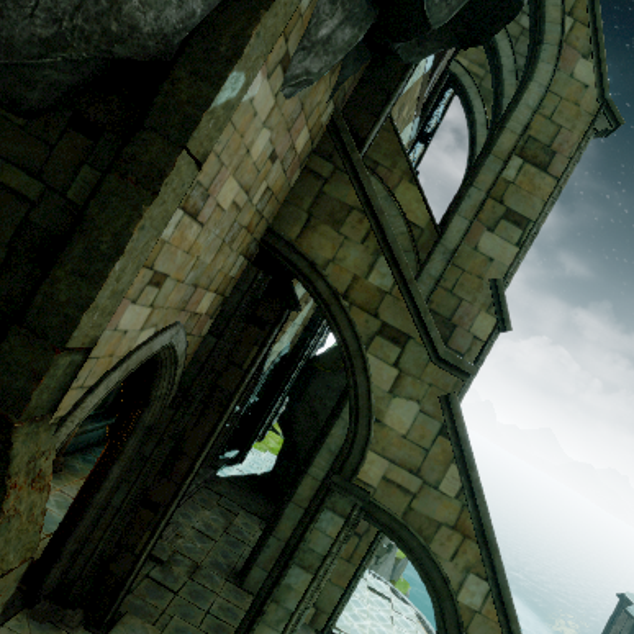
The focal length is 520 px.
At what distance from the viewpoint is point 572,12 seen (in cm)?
1367

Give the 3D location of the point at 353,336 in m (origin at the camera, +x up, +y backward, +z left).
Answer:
(-0.37, -9.48, -0.69)

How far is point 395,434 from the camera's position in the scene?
9.32 m

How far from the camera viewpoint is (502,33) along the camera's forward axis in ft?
59.1

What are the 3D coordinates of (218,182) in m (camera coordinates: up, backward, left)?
(1.67, -6.81, 1.20)

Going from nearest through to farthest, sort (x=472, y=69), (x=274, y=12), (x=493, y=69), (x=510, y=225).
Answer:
(x=274, y=12) → (x=510, y=225) → (x=493, y=69) → (x=472, y=69)

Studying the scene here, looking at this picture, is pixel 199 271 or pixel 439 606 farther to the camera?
pixel 439 606

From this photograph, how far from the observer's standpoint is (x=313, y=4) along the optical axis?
257 inches

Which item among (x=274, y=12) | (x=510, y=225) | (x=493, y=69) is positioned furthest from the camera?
(x=493, y=69)

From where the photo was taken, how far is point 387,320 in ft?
31.0

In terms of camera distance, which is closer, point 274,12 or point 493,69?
point 274,12

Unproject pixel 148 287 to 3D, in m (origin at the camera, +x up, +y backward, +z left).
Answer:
(0.34, -6.59, 1.99)

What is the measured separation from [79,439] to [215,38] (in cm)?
1390

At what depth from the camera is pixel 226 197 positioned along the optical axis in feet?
23.9

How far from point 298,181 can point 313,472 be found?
7509 millimetres

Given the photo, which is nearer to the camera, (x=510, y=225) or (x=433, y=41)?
(x=433, y=41)

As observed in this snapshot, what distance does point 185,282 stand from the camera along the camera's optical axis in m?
7.60

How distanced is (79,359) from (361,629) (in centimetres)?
1244

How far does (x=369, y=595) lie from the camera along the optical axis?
1695 centimetres

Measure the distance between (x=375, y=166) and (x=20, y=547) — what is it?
1135cm

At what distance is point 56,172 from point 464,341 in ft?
33.5

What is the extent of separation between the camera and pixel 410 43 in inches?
337

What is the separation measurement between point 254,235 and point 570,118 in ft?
31.9
